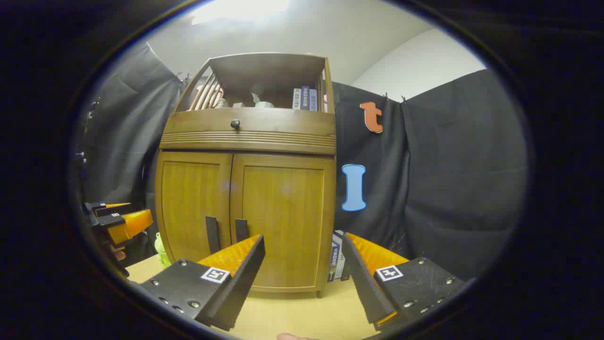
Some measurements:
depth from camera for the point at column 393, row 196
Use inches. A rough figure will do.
~34 inches
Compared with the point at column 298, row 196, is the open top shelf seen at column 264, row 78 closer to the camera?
no
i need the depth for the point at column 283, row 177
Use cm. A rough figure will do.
~38 centimeters
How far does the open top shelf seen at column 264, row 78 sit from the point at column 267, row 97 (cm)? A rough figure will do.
~15 centimeters
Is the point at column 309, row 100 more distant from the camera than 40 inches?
no
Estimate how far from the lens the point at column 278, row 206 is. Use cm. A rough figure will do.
~37 centimeters
